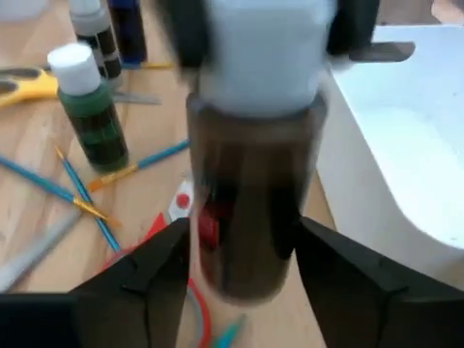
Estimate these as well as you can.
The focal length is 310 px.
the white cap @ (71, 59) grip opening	25 mm
